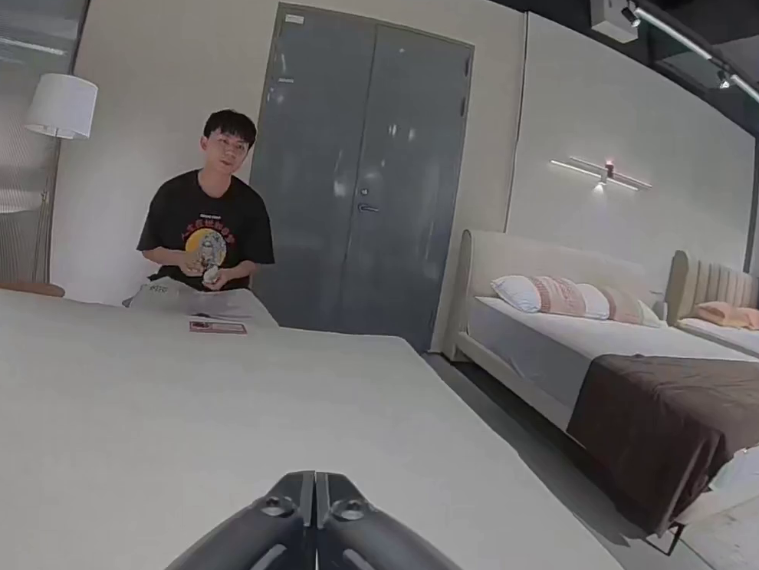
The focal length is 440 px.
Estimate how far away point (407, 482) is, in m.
0.604
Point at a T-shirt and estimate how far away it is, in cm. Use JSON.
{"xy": [228, 229], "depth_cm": 163.9}
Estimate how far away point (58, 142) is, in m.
2.519
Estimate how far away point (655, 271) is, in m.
3.341
